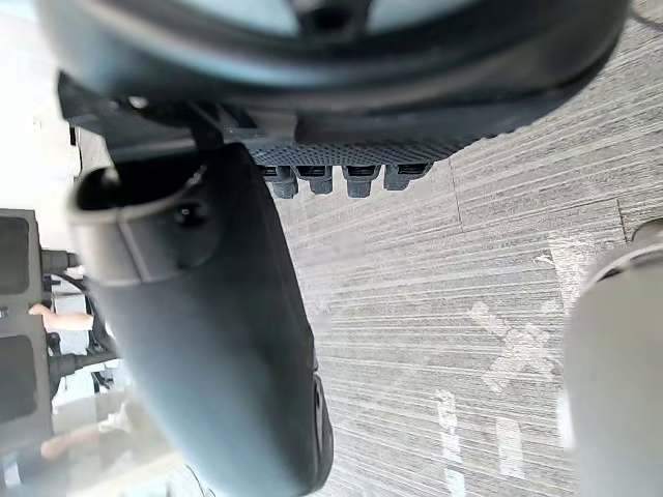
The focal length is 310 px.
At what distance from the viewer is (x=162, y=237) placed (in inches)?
1.74

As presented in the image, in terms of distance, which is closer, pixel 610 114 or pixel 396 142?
pixel 396 142

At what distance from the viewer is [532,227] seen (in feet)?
1.803

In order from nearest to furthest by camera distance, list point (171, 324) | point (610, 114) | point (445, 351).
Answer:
point (171, 324) → point (610, 114) → point (445, 351)

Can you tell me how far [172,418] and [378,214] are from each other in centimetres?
74.4

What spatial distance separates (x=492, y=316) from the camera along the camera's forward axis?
0.608 m

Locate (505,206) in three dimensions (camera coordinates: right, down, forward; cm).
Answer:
(31.3, -8.6, 57.9)

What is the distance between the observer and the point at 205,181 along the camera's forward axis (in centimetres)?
4.8

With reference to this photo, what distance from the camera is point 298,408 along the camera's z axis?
0.064m

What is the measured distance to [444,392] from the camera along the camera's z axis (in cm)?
68.5

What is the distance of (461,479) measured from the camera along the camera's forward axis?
2.187ft

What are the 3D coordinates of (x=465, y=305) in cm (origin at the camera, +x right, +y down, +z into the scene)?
(26.7, 10.8, 64.3)

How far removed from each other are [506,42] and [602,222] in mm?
589

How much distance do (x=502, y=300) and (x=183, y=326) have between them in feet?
2.122

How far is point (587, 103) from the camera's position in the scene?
19.16 inches

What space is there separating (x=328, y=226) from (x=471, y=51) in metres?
0.862

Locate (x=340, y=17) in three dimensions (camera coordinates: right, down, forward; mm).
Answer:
(1, -28, 38)

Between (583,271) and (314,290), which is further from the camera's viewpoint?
(314,290)

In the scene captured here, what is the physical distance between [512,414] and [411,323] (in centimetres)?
25.2

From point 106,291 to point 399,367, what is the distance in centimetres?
78.8

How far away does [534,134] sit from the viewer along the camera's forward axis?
540 mm

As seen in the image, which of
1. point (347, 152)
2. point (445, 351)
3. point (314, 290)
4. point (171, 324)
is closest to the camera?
point (171, 324)

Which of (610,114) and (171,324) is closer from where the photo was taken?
(171,324)
